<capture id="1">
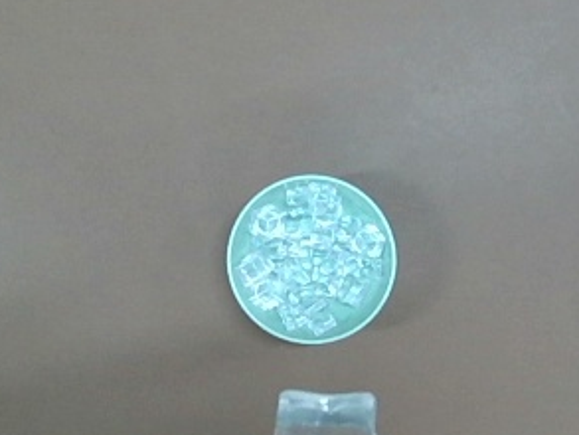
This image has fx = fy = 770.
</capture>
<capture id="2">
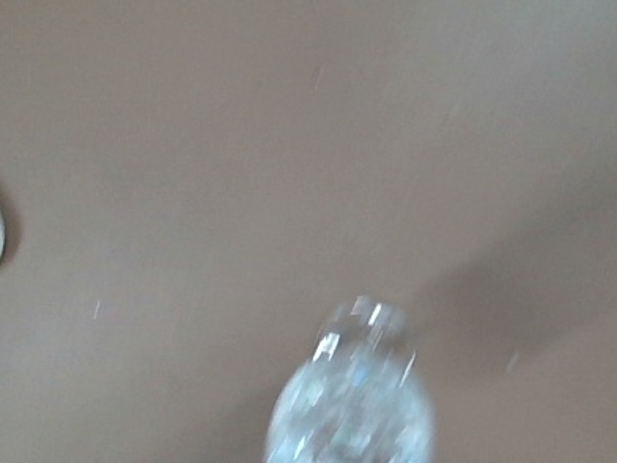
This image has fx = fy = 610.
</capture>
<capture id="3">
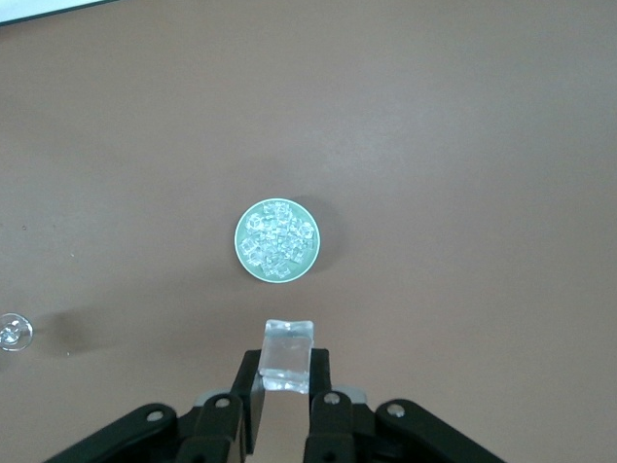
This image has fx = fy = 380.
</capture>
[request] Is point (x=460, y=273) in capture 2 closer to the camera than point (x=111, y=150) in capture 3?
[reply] Yes
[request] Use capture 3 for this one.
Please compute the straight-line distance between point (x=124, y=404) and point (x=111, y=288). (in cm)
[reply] 21.6 centimetres
